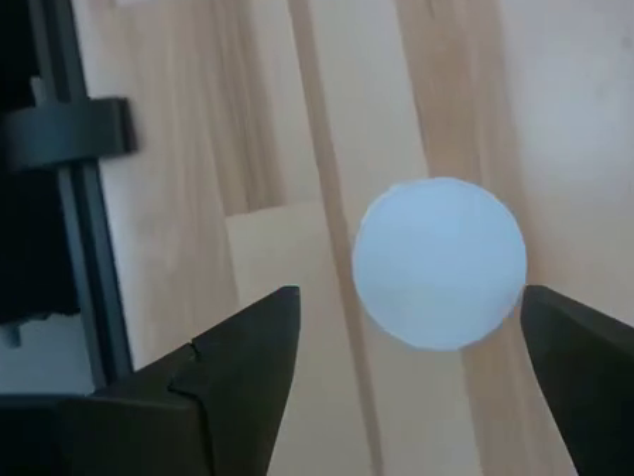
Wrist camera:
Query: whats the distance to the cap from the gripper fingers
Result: 0.016 m
